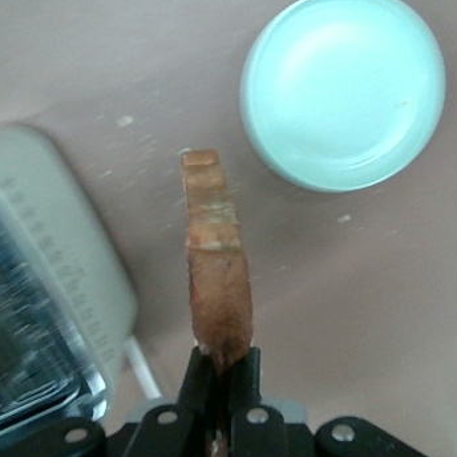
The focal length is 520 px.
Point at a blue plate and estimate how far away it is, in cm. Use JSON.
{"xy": [342, 85], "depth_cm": 52.4}
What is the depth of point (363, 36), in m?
0.512
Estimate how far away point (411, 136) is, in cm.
53.5
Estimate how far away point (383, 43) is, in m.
0.515
